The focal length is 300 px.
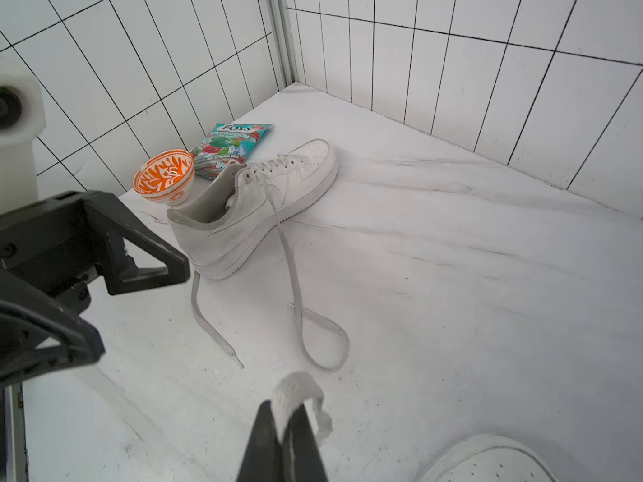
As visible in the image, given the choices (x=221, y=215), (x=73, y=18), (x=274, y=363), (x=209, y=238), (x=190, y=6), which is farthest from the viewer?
(x=190, y=6)

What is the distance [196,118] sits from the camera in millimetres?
669

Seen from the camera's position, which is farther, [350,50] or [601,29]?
[350,50]

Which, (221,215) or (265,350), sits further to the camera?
(221,215)

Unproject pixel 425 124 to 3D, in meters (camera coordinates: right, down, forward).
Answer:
(0.179, -0.193, 0.570)

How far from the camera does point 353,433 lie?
0.976ft

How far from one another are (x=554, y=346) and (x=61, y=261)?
414mm

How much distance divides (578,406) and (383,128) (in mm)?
446

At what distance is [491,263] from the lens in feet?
1.275

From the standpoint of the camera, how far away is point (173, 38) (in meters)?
0.561

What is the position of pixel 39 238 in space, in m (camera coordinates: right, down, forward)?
(-0.138, -0.001, 0.131)

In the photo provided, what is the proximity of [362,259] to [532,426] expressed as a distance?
220 mm

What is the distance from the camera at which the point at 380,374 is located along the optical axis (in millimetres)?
327

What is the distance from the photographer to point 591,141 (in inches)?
16.24

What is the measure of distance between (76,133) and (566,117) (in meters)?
0.769

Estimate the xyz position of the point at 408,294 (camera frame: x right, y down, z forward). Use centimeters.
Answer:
(9.9, 6.0, 37.6)

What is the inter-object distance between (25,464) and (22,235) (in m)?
0.369

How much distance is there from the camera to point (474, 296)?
14.43 inches

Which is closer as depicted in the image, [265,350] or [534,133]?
[265,350]

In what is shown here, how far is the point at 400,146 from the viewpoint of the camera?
0.540 meters

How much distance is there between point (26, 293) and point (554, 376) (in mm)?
403

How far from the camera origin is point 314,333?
0.361 metres

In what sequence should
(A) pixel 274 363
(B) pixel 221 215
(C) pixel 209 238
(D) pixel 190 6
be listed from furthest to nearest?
(D) pixel 190 6
(B) pixel 221 215
(C) pixel 209 238
(A) pixel 274 363
